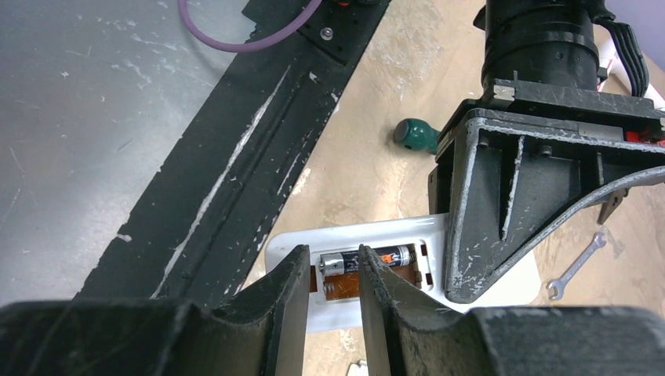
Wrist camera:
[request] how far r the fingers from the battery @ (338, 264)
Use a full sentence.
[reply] From the fingertips, the distance to the battery @ (338, 264) comes to 0.5 in.
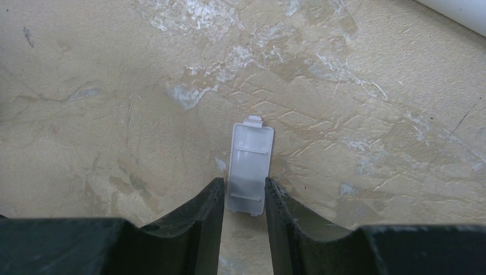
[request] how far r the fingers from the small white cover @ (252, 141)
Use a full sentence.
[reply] From the fingertips, the distance to the small white cover @ (252, 141) comes to 1.0 in.
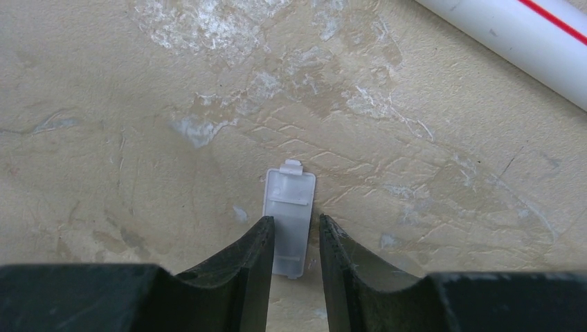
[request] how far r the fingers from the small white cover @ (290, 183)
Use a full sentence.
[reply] From the fingertips, the distance to the small white cover @ (290, 183) comes to 0.8 in.
